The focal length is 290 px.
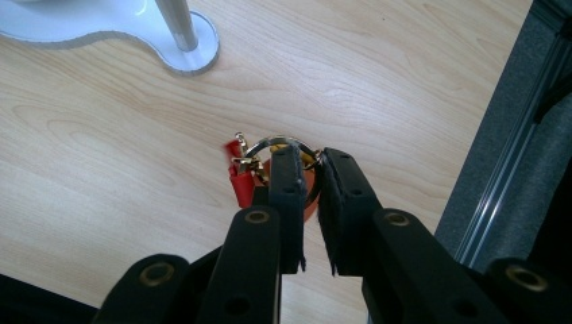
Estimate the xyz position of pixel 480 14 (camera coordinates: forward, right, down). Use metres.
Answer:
(0.336, 0.226, -0.170)

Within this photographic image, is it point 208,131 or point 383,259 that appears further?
point 208,131

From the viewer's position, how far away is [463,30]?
0.332 metres

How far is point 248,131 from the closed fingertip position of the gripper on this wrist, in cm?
19.1

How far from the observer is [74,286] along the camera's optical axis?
10.73 inches

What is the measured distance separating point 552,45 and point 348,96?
52.00 inches

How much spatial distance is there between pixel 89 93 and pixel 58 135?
47 millimetres

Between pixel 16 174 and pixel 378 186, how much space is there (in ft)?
1.138

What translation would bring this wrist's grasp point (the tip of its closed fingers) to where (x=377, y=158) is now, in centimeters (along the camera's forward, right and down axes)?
(20.4, 9.0, -1.0)

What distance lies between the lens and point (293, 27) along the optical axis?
301 mm

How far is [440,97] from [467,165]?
0.935 m

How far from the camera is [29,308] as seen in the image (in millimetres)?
269

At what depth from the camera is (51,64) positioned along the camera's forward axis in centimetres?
26.5

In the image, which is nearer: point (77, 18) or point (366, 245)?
point (366, 245)

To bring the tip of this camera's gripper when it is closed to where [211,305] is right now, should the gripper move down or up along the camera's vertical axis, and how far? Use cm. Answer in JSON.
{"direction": "down", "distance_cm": 1.8}

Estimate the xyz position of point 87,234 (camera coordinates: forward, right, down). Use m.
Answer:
(0.272, -0.185, 0.068)

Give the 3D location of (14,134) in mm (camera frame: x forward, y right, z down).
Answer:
(261, -243, -25)

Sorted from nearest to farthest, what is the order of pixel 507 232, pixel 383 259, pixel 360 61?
pixel 383 259 → pixel 360 61 → pixel 507 232

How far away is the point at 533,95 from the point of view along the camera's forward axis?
3.701 feet

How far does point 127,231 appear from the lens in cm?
27.8

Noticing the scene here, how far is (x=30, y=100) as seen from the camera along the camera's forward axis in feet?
0.864

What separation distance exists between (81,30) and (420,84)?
0.337m

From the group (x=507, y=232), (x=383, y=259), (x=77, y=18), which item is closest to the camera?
(x=383, y=259)

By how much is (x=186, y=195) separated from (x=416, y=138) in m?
0.251

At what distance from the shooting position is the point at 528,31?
110.9 cm

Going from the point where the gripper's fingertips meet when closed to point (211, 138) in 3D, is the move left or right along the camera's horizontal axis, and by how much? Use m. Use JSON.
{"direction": "left", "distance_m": 0.082}

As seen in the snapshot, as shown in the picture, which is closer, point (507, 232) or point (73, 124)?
point (73, 124)
